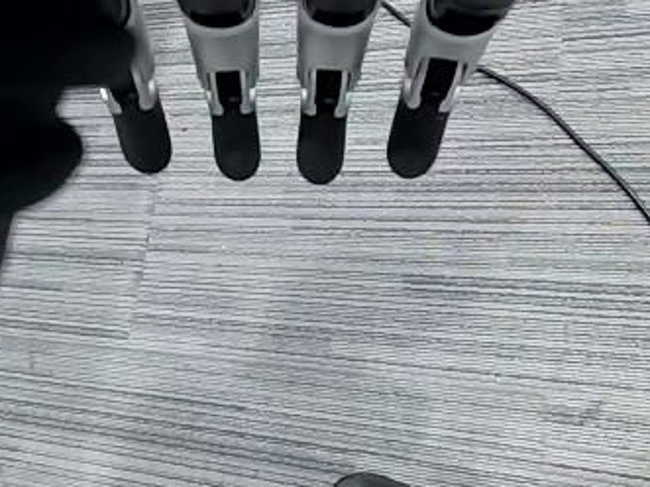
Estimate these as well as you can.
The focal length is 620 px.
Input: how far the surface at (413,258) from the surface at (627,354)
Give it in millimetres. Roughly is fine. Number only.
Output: 208
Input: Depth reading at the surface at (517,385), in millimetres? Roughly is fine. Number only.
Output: 586
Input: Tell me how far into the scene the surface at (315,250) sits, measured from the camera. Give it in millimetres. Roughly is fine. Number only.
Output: 649
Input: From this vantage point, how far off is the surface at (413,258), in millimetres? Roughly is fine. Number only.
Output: 628
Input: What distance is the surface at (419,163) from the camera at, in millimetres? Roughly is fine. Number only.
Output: 189
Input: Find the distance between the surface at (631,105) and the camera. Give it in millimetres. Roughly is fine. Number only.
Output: 629
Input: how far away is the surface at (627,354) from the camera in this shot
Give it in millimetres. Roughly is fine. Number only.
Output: 579
